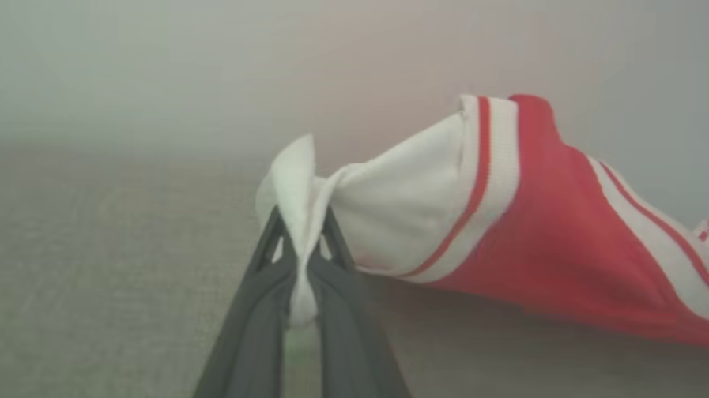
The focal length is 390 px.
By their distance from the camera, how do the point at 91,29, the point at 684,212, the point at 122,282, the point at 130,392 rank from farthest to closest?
1. the point at 684,212
2. the point at 91,29
3. the point at 122,282
4. the point at 130,392

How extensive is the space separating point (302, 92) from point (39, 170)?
0.874 feet

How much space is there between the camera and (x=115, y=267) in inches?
8.05

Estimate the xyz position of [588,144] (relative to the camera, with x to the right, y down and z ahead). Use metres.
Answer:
(0.298, -0.071, 0.513)

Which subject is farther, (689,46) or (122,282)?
(689,46)

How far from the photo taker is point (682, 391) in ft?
0.81

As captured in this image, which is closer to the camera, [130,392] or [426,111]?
[130,392]

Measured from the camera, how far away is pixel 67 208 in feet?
0.76

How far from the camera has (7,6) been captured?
34.5cm

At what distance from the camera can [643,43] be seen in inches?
17.37

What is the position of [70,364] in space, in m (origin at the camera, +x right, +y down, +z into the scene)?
(-0.125, 0.073, 0.159)

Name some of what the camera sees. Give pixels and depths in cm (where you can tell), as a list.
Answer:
- white sleeve [369, 209]
- pale wall [132, 13]: 36.5 cm

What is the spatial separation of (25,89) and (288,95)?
305 mm

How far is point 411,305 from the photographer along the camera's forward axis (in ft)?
0.79

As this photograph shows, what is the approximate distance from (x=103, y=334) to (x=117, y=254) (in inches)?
2.13

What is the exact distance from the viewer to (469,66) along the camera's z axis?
0.44m

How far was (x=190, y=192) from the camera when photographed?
0.28 meters

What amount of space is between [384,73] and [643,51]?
29.4cm
